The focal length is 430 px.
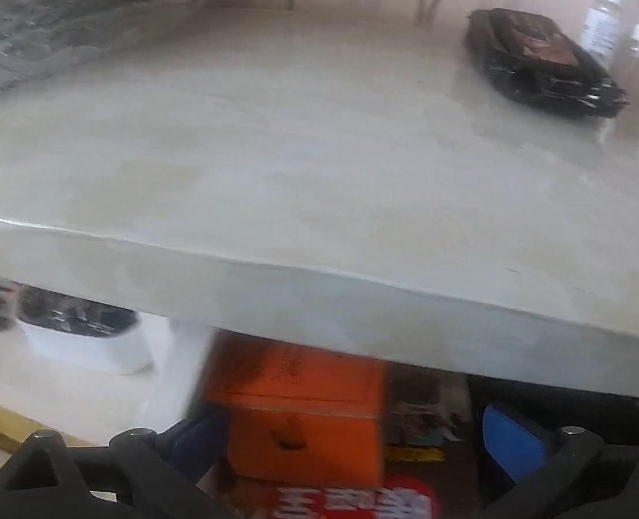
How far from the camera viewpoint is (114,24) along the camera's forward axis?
22.7 cm

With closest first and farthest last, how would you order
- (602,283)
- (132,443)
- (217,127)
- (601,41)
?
(132,443) → (602,283) → (217,127) → (601,41)

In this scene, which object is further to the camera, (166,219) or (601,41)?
(601,41)

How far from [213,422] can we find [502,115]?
0.218 metres

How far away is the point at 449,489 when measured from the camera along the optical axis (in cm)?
16.6

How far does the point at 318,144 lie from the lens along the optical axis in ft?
0.561

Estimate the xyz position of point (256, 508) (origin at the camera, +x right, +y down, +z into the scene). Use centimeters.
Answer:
(-2.9, 10.4, 16.2)

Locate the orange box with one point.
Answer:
(303, 421)

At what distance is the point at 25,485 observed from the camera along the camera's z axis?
68 mm

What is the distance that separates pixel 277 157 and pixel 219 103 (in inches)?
2.43

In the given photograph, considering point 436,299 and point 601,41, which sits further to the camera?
point 601,41

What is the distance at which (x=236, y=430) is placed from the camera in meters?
0.156

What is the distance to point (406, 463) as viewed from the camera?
17.7cm

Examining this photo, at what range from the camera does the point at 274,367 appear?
16.6 centimetres

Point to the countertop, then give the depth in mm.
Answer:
[288, 171], 153 mm

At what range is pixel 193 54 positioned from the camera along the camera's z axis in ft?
0.854

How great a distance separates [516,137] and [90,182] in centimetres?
19.8

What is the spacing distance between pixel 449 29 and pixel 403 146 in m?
0.305

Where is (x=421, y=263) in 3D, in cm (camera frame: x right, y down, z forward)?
(2.9, 0.1, 12.1)
